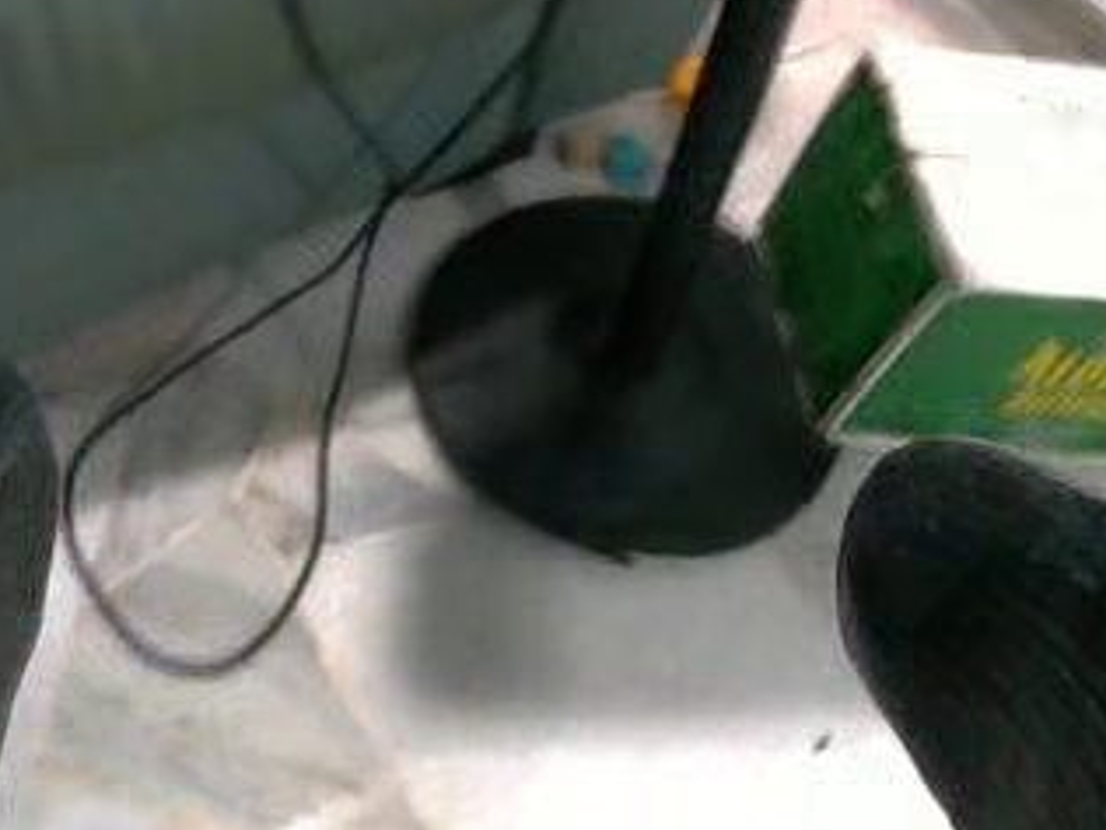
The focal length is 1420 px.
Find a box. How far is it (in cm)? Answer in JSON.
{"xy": [1034, 253], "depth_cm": 80.0}
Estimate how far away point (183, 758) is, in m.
0.774
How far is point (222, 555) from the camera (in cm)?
84.1
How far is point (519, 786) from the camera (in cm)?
78.2
